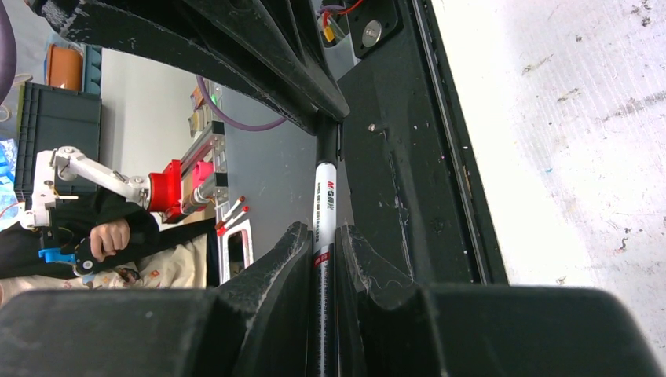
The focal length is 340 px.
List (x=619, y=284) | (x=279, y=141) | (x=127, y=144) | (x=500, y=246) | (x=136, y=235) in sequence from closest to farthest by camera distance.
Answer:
1. (x=619, y=284)
2. (x=500, y=246)
3. (x=279, y=141)
4. (x=136, y=235)
5. (x=127, y=144)

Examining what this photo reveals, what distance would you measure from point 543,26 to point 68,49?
292.7cm

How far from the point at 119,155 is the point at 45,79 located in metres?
0.69

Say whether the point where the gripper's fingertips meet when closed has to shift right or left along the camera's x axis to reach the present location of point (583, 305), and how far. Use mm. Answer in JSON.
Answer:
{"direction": "right", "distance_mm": 27}

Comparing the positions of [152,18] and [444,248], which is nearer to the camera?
[152,18]

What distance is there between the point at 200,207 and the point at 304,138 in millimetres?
502

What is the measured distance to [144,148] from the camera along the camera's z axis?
2361 mm

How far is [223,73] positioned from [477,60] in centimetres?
23.4

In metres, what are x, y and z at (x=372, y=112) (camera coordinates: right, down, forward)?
(0.048, -0.085, 0.388)

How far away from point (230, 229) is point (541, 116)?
588 mm

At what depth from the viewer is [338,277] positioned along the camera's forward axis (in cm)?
11.8

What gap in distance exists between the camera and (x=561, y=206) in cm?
23.8

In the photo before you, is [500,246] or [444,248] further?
[444,248]

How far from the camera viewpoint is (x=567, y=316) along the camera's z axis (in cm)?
3.1

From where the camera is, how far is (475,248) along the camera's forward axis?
288 millimetres

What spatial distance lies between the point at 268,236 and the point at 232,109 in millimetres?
313

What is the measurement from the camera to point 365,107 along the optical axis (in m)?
0.40

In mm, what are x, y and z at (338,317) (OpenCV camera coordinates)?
(3, 43, 114)

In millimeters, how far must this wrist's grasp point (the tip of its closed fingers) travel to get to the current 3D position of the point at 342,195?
276

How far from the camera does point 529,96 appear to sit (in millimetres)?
258

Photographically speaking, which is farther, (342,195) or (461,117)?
(342,195)

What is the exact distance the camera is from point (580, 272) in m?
0.23

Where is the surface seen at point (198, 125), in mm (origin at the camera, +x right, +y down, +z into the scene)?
(-935, -443, 2407)

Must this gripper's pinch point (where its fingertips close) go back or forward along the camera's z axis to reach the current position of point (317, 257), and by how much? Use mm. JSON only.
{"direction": "back", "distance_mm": 19}

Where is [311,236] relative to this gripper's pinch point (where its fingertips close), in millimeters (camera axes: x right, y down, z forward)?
(-4, 1, -18)

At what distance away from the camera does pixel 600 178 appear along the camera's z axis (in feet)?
0.72

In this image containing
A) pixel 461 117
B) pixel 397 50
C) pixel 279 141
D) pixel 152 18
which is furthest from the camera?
pixel 279 141
